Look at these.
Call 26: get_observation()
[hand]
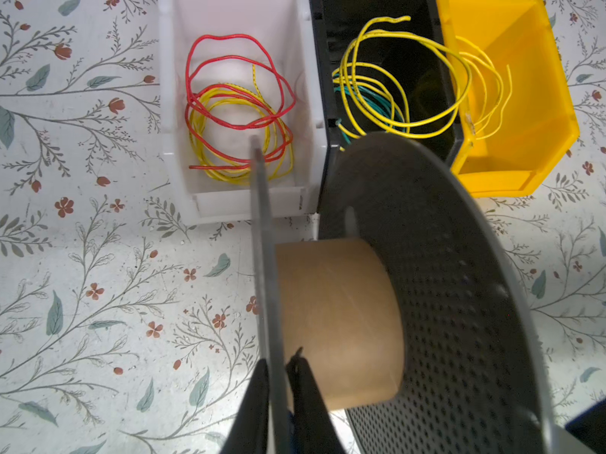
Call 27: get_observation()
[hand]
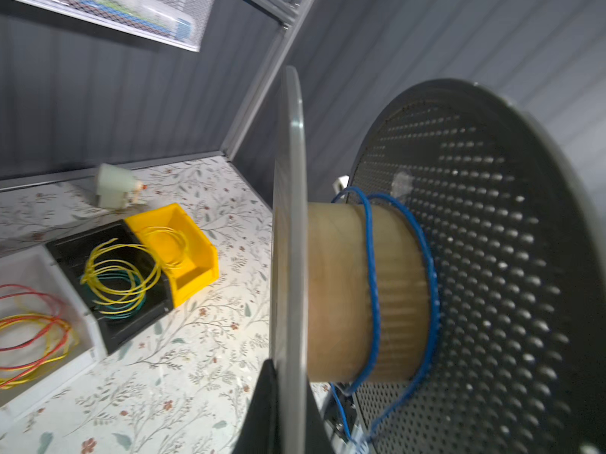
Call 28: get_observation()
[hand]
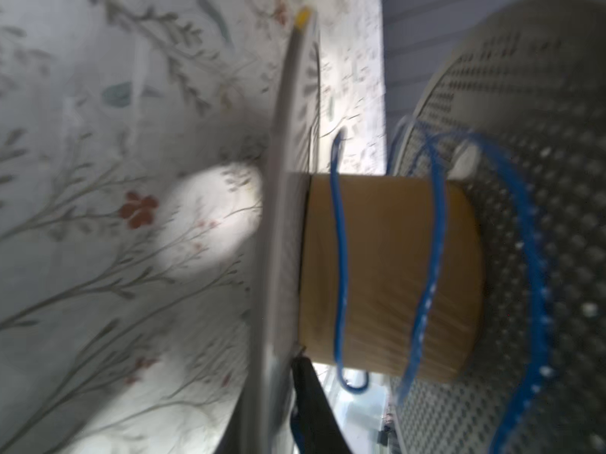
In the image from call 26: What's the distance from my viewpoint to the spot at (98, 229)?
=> The spot at (98, 229) sits about 22.2 centimeters away.
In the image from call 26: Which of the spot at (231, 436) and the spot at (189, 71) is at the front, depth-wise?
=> Going with the spot at (231, 436).
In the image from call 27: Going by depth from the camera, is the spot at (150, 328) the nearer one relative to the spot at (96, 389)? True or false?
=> false
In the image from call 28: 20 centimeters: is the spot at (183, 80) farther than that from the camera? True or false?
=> false
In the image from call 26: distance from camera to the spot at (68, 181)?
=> I'd say 22.2 centimeters.
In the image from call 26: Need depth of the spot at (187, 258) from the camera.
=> Close to 23.7 centimeters.
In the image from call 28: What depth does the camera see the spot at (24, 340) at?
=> The camera is 6.3 centimeters from the spot at (24, 340).
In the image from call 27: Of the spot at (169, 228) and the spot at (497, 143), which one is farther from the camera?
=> The farther one is the spot at (169, 228).
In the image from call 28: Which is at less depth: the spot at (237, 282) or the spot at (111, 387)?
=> The spot at (111, 387) is the nearer one.
